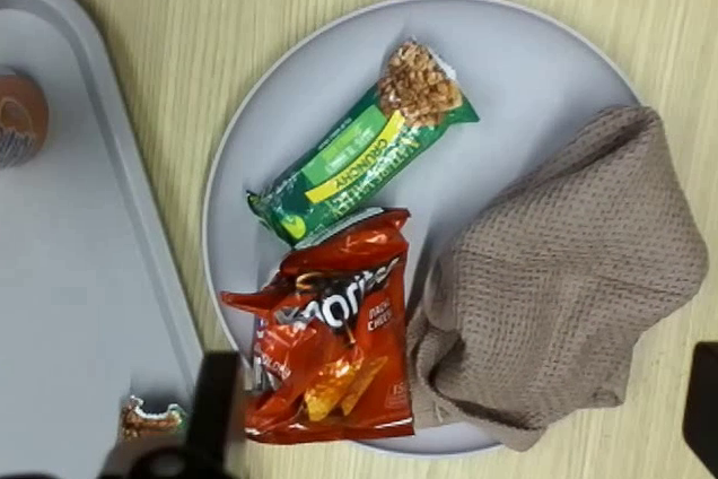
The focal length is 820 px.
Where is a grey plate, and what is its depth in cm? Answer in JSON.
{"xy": [519, 105], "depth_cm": 45.8}
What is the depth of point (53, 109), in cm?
45.8
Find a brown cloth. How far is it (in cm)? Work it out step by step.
Location: (563, 261)
Edge pixels: (414, 420), (685, 195)
Apparent span = √((685 - 414)² + (420 - 195)²) = 352 px
Real span ≈ 19.6 cm
Distance = focal length × real span / apparent span = 820 × 19.6 / 352 = 45.7 cm
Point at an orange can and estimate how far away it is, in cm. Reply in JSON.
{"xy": [5, 122], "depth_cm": 39.2}
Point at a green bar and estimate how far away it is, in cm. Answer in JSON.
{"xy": [355, 147], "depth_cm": 43.9}
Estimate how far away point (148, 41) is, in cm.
45.3
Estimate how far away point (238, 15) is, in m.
0.450
